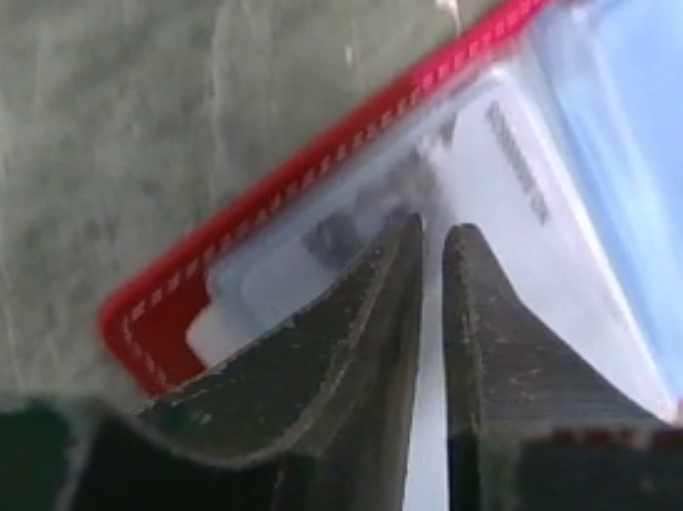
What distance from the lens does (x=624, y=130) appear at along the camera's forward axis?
0.533 ft

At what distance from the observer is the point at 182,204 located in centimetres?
14.0

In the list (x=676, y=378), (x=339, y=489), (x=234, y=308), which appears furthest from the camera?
(x=676, y=378)

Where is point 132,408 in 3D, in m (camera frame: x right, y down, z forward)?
(-0.029, 0.021, 0.148)

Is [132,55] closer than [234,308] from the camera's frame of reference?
Yes

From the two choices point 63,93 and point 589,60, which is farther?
point 589,60

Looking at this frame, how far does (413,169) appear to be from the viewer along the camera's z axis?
155 millimetres

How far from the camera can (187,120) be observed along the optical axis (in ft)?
0.446

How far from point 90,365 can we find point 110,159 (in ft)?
0.097

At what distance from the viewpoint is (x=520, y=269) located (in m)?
0.165

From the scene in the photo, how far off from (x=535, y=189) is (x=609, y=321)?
0.114 ft

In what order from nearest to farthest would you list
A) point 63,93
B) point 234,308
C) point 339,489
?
point 339,489, point 63,93, point 234,308

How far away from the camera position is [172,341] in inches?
5.75

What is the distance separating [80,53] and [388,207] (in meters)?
0.054

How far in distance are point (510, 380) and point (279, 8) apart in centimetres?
7.2

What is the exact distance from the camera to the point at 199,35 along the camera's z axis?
0.434 ft

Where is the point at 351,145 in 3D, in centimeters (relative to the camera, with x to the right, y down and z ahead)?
(0.2, -1.7, 14.9)

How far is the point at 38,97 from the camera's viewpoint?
4.95 inches

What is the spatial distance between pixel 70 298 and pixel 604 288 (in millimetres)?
92

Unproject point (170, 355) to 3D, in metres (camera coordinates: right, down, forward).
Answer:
(-0.024, 0.014, 0.147)

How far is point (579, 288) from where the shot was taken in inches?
6.77

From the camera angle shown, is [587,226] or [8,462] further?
[587,226]

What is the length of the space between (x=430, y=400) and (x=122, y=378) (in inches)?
2.91
